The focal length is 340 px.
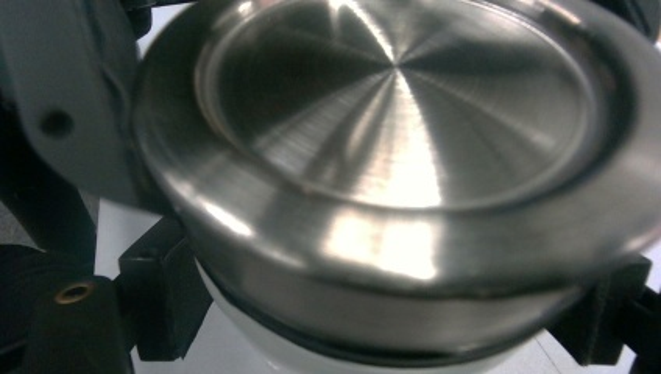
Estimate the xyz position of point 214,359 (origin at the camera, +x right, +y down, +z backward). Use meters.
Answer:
(-0.054, 0.081, -0.157)

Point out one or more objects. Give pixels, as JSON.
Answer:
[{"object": "lid", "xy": [406, 133]}]

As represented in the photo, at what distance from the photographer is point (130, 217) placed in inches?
8.14

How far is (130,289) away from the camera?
6.5 centimetres

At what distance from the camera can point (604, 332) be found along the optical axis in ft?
0.228

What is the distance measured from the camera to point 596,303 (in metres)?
0.067

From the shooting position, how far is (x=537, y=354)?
0.156 meters

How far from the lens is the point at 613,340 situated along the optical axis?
0.231 feet

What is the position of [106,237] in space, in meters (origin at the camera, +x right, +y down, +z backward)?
(-0.131, 0.030, -0.197)

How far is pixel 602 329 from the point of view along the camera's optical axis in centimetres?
6.9

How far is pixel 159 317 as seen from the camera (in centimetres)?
6.7

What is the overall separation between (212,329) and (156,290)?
0.114m
